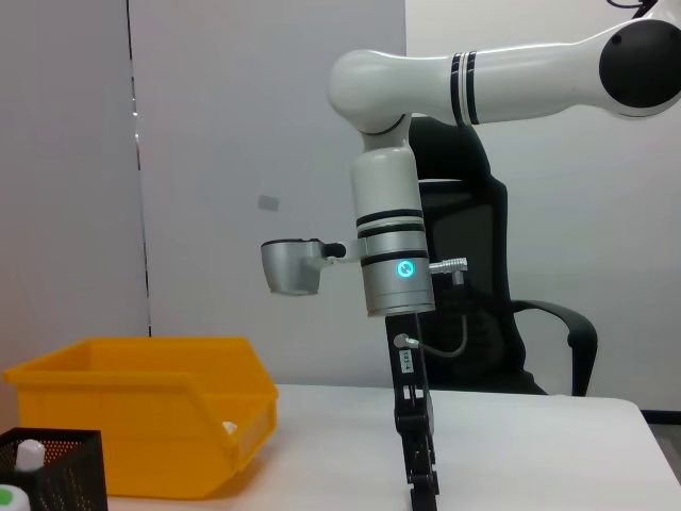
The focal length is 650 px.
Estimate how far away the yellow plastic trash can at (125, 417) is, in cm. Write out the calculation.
Actual span ≈ 23.7 cm
Edges: (20, 416), (275, 419)
Apparent span = sqrt((275 - 20)^2 + (419 - 416)^2) = 255 px
Depth = focal length * actual span / apparent span = 650 * 23.7 / 255 = 60.4 cm
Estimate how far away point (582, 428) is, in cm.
71.8
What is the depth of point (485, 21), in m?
2.442
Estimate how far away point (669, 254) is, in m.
2.511
